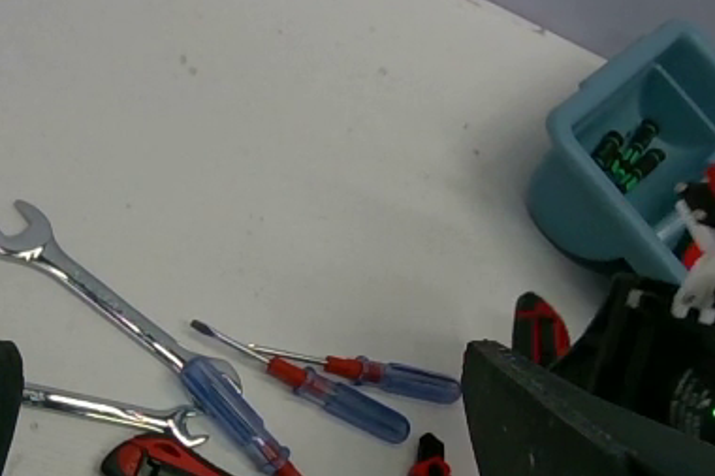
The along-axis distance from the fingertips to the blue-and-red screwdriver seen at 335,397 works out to 15 centimetres.
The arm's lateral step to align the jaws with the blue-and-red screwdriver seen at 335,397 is 5 centimetres to the right.
